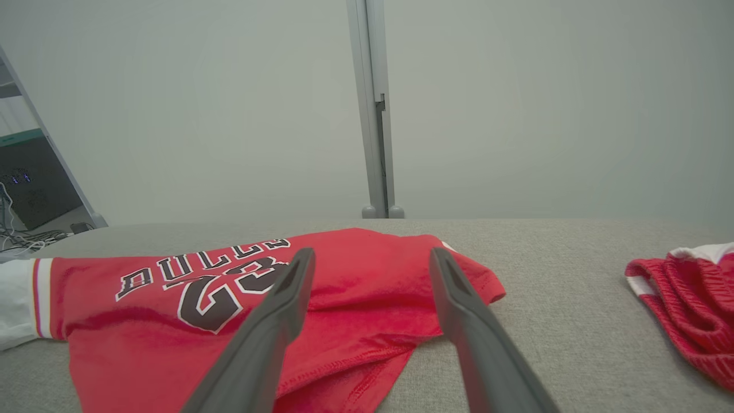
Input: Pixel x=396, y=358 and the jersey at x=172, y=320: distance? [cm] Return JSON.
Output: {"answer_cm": 16.9}
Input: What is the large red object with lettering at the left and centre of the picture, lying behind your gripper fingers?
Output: It is a red sports jersey.
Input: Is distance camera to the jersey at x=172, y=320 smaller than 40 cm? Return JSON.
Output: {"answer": true}
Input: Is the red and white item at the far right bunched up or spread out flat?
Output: It is bunched up.
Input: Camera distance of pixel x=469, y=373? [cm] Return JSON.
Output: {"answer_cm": 6.8}
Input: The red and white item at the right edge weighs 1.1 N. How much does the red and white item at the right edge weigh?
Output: 1.1 N
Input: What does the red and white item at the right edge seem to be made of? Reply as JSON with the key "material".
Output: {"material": "knitted fabric"}
